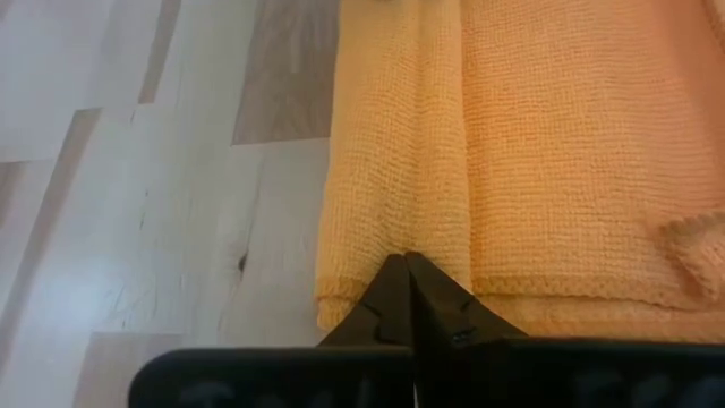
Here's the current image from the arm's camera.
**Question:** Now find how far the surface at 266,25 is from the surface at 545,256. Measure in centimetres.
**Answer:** 15.6 cm

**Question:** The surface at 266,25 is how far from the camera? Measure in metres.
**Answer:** 0.173 m

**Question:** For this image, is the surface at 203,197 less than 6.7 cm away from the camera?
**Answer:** no

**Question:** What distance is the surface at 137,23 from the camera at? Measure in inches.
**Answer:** 7.5 in

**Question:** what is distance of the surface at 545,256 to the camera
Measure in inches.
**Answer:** 3.9 in

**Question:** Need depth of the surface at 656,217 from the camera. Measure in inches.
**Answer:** 3.9 in

